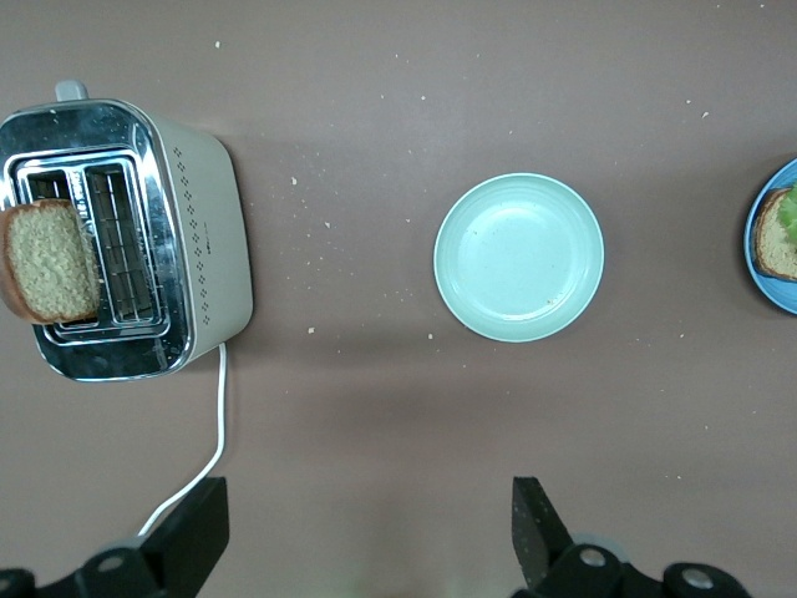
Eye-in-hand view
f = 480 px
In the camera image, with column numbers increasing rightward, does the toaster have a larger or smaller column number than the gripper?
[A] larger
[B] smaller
[B] smaller
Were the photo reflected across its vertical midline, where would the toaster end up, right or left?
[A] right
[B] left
[A] right
